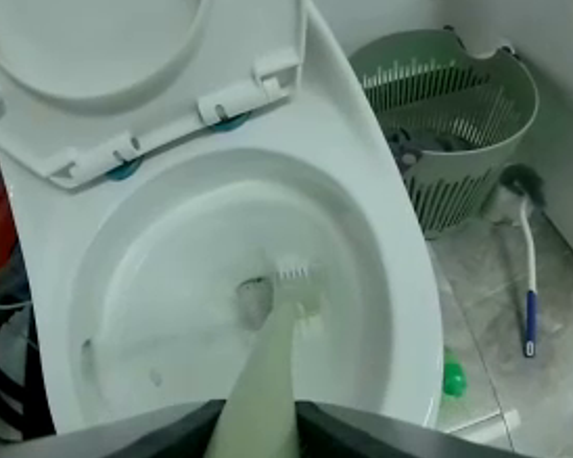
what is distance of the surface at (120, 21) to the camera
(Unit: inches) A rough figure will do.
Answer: 10 inches
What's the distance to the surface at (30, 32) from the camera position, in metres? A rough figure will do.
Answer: 0.23 metres
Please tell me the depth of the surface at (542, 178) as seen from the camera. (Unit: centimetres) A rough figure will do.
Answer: 55 centimetres
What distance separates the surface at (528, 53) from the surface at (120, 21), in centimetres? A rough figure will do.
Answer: 65 centimetres
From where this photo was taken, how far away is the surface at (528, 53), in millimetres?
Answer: 472 millimetres
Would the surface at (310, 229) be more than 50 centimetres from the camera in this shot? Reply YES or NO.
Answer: NO
